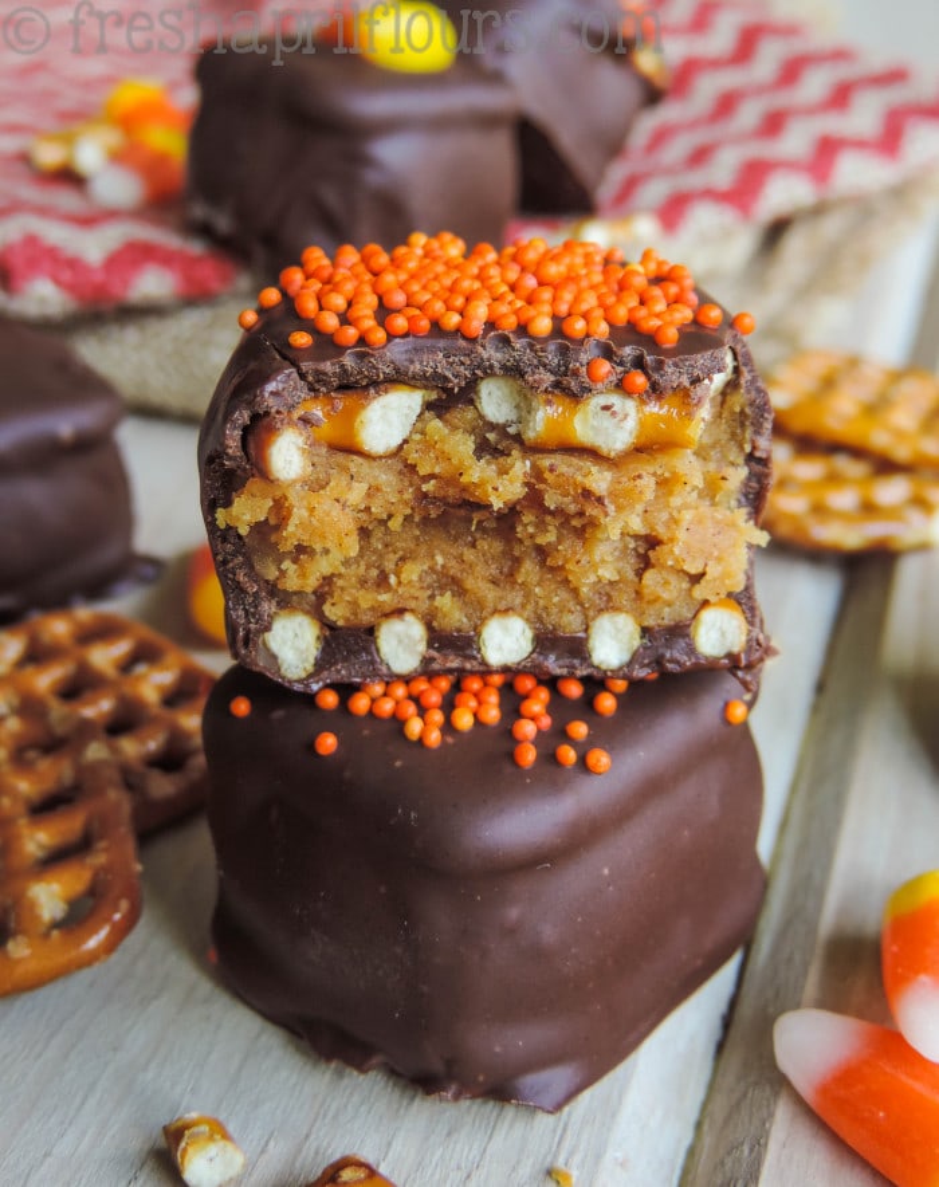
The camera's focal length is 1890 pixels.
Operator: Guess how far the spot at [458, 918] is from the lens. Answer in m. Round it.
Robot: 0.12 metres, roughly.
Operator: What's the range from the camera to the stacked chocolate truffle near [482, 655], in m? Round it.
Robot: That's 0.12 metres.
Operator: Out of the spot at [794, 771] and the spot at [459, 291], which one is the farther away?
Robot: The spot at [794, 771], by depth.
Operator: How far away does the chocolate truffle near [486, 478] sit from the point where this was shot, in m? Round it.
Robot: Depth: 0.12 metres.
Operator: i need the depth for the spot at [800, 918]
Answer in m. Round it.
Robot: Maybe 0.13 metres.
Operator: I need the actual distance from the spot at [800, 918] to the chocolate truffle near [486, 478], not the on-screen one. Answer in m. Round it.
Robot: approx 0.04 metres
